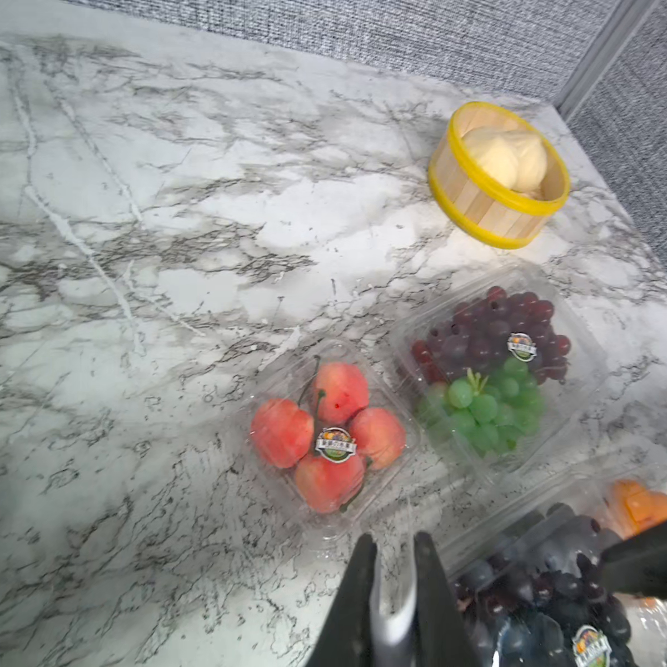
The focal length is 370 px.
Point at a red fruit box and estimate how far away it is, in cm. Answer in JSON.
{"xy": [332, 434], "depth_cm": 23.1}
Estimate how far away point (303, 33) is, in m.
0.471
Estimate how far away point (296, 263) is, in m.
0.324
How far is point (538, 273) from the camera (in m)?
0.448
